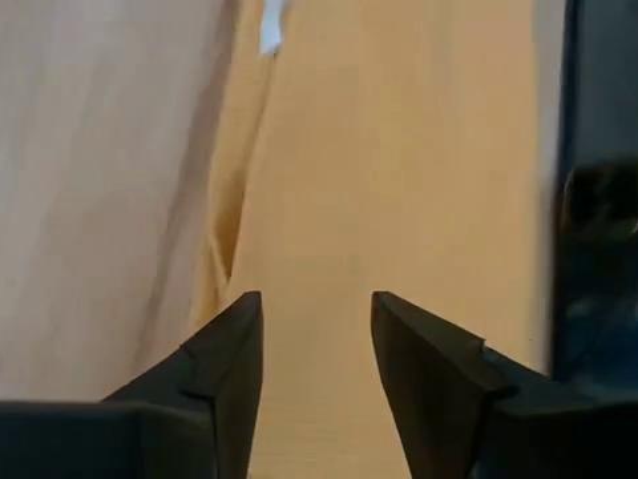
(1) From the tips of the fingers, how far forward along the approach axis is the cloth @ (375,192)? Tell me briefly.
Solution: Around 13.2 centimeters to go.
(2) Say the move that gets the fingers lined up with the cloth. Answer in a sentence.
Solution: Slide 4.2 centimeters to the right and 0.2 centimeters up.
